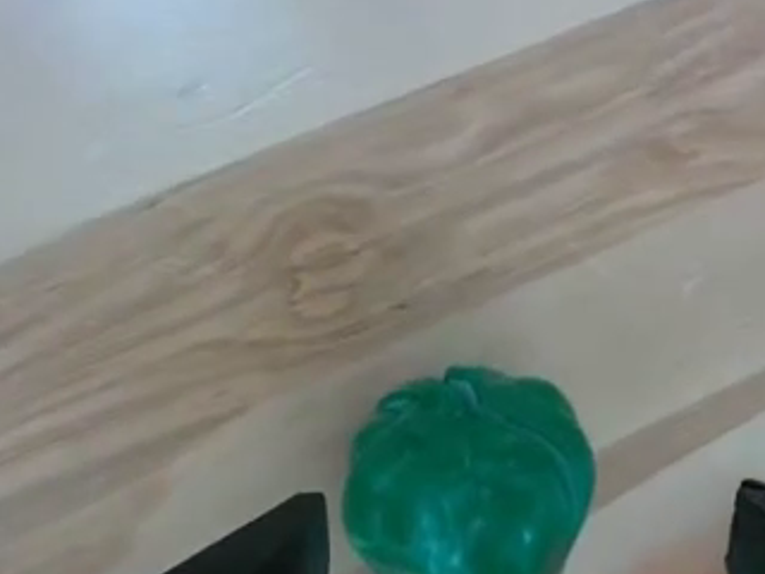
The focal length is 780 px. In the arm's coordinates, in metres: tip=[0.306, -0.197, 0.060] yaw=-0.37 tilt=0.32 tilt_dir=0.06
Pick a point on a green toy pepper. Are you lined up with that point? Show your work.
Green toy pepper: pixel (469, 491)
Going straight down, the gripper lands at: (464, 466)
Gap right in the image ≈ 0.001 m
Gap up in the image ≈ -0.004 m
Image right, in the arm's axes = (cos(yaw), sin(yaw)) = (cos(-0.37), sin(-0.37)) = (0.932, -0.362)
Image up, in the arm's axes = (-sin(yaw), cos(yaw)) = (0.362, 0.932)
Move = gap right × image right + gap up × image up = 0.001 × (0.932, -0.362) + (-0.004) × (0.362, 0.932) = (-0.001, -0.004) m
New position = tip + move = (0.306, -0.197) + (-0.001, -0.004) = (0.305, -0.201) m
Distance to move = √((-0.001)² + (-0.004)²) = 0.004 m
Lined up (within 0.02 m)? 0.004 < 0.02, so yes
